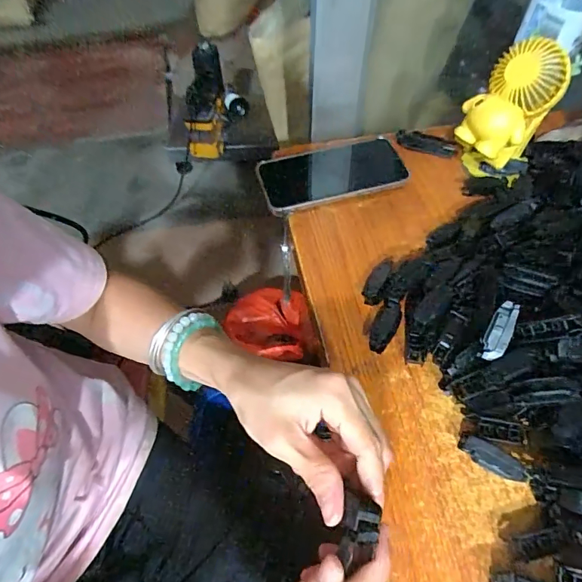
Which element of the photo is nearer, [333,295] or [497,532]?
[497,532]

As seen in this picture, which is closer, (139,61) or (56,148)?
(56,148)

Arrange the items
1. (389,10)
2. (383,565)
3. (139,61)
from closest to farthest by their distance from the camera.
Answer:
1. (383,565)
2. (389,10)
3. (139,61)

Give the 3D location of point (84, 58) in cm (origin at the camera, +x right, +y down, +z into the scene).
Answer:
(-83.1, -93.8, 172.6)

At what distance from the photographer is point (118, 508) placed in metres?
0.39

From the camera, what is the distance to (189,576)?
1.318 feet

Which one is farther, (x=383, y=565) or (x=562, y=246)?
(x=562, y=246)

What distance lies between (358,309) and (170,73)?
170.7cm

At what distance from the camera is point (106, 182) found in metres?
1.38

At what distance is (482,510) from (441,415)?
0.07m

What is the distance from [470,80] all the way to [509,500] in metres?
0.60

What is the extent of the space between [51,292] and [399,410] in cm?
28.7

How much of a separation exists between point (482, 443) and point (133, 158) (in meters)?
1.41

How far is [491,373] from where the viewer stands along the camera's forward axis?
33.2 centimetres

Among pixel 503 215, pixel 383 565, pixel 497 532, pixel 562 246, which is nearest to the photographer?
pixel 383 565

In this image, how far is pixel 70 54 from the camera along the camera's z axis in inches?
68.86

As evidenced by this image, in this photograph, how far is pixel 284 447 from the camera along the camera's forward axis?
243 millimetres

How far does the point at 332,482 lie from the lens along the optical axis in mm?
231

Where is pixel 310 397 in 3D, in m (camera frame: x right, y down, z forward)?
(0.011, 0.061, 0.243)

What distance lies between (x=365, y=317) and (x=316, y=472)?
19.2 cm

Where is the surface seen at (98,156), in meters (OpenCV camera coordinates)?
(-0.641, -0.448, 1.426)

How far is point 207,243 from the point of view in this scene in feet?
4.33

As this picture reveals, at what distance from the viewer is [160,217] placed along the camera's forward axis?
1.33m
